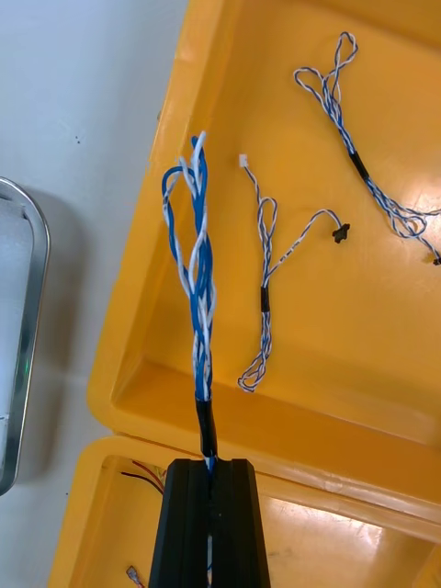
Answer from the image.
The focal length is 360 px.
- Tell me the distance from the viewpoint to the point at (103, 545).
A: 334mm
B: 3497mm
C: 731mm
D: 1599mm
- A
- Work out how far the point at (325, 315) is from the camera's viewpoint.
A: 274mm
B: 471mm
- A
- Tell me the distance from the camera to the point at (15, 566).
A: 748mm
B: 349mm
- B
